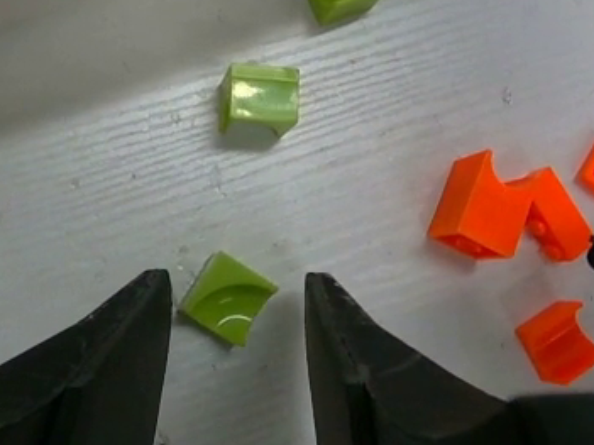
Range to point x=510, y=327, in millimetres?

About 176 millimetres.

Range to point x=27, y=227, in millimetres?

About 148 millimetres.

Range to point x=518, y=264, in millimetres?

About 178 millimetres.

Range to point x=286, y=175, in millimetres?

About 164 millimetres.

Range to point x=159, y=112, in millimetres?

About 158 millimetres.

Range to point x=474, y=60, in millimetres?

About 181 millimetres.

